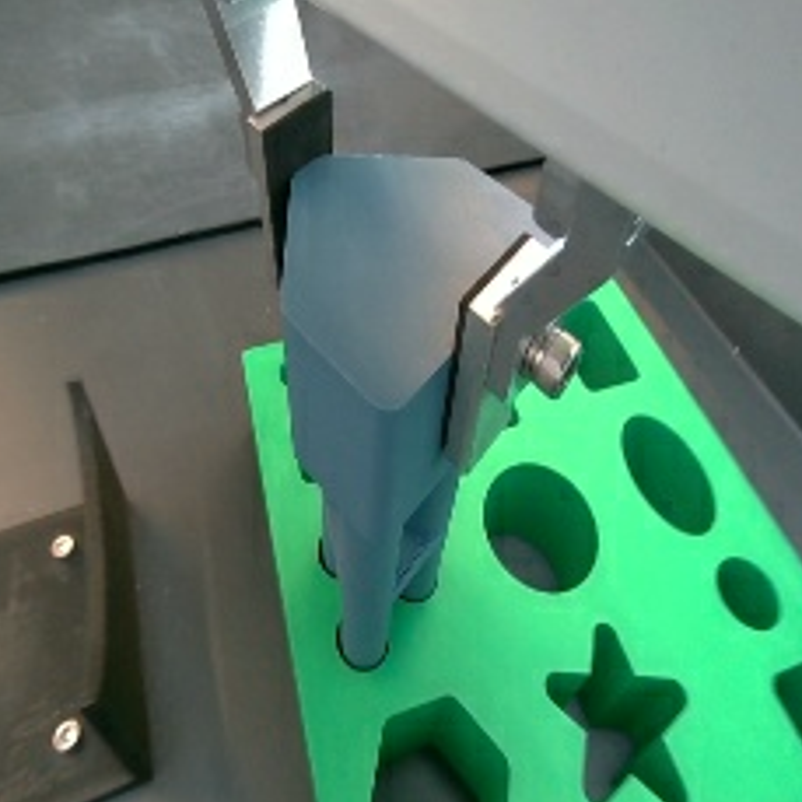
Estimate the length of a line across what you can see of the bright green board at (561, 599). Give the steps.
Actual size ~ 22.9 cm
Endpoints: (294, 646), (797, 558)
Size in pixels = sqrt((797 - 294)**2 + (646 - 558)**2) = 511 px
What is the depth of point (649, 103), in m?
0.06
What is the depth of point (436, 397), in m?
0.12
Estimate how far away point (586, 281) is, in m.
0.10
